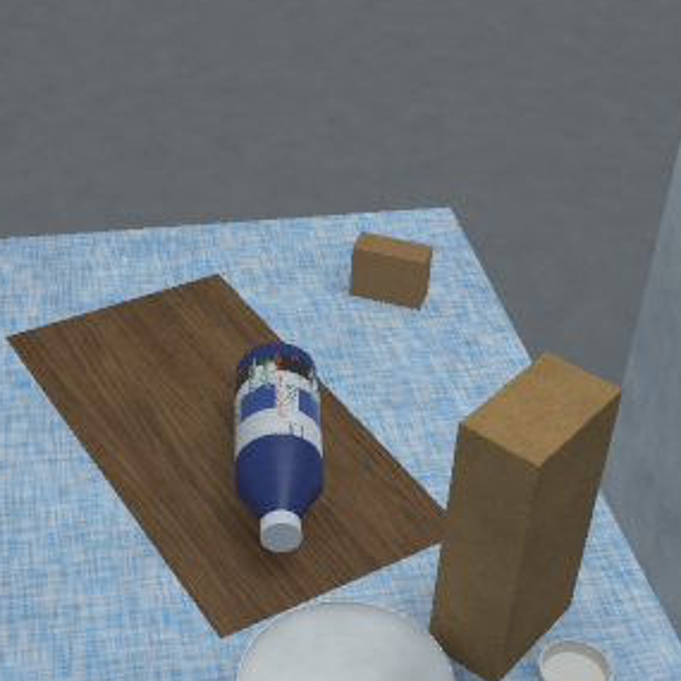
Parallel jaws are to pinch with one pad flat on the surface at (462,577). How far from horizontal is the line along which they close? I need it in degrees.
0

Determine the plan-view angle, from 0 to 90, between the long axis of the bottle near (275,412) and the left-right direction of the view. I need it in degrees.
87

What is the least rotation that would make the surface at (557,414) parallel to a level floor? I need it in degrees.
0

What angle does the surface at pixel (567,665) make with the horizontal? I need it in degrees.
2

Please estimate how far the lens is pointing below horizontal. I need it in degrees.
37

